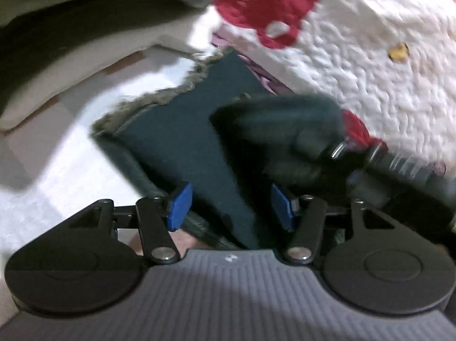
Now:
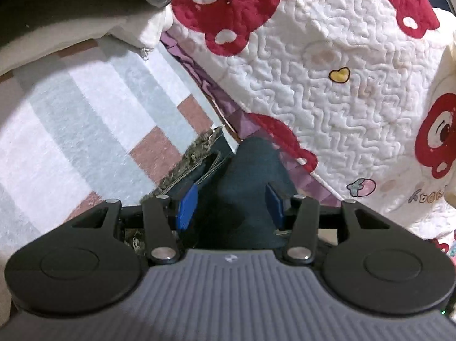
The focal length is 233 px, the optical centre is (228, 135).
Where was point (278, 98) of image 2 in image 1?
[341, 86]
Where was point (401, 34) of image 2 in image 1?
[449, 0]
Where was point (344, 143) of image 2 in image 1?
[412, 125]
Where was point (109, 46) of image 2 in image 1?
[158, 56]
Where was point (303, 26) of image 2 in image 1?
[353, 5]
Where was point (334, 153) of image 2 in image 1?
[404, 137]
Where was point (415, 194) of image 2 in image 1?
out of view
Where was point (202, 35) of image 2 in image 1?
[253, 30]
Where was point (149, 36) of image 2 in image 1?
[198, 40]
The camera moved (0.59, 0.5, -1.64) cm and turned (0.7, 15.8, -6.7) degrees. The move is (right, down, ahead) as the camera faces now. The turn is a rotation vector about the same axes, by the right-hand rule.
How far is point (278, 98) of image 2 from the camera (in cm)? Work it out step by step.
Match in image 1: (341, 86)
Lens distortion: too large to triangulate
Depth by eye ~ 44.0 cm
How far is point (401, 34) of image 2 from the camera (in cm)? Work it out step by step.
Match in image 1: (449, 0)
Lens distortion: too large to triangulate
Depth by eye ~ 33.6 cm
